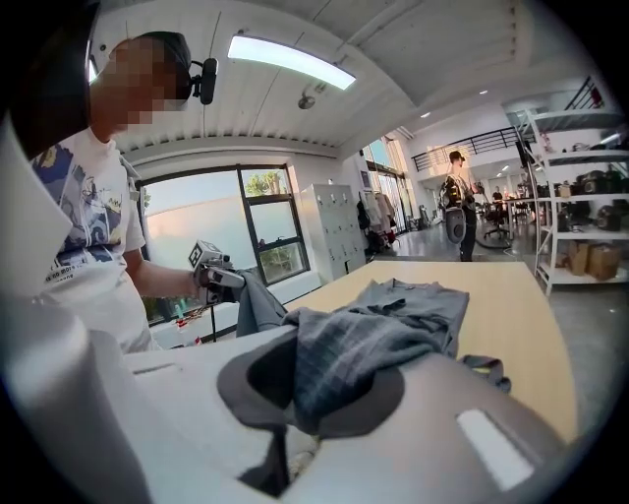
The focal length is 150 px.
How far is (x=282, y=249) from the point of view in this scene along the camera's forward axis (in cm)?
274.4

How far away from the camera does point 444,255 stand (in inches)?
84.20

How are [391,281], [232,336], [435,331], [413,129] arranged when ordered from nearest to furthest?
[435,331] < [391,281] < [232,336] < [413,129]

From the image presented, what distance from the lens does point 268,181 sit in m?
2.571

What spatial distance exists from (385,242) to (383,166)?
3407 millimetres

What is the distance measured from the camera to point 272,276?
2.603 m

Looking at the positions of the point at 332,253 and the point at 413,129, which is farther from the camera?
the point at 413,129

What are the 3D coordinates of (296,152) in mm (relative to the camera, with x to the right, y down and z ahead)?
(-375, -1927, 2530)

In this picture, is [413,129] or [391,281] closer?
[391,281]

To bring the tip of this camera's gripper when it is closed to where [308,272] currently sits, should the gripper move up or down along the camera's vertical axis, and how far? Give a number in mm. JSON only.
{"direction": "down", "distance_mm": 334}

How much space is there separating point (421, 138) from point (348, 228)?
7141mm

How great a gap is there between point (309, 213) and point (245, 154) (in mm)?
1468

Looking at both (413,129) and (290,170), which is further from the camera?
(413,129)

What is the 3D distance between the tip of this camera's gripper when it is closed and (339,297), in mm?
625

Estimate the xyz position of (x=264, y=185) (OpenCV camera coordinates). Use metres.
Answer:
(-0.940, -1.229, 2.525)

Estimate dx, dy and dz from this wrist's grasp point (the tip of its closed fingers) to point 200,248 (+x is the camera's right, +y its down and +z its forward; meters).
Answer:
(-0.269, -0.062, 0.198)

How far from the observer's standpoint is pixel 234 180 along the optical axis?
2.214m

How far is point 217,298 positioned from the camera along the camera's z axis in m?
0.324

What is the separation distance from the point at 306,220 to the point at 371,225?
155.6cm

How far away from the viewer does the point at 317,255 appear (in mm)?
2594

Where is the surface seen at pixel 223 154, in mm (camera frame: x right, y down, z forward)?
(-1433, -1524, 1837)

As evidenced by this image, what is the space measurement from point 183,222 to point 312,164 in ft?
8.342

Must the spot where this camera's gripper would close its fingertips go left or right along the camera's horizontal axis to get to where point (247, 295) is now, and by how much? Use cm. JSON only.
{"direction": "left", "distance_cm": 13.8}

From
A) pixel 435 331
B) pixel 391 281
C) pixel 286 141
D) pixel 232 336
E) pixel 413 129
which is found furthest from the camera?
pixel 413 129

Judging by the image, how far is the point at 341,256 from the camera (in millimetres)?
2504

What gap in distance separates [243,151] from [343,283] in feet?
8.378

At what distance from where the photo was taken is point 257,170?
2441 mm
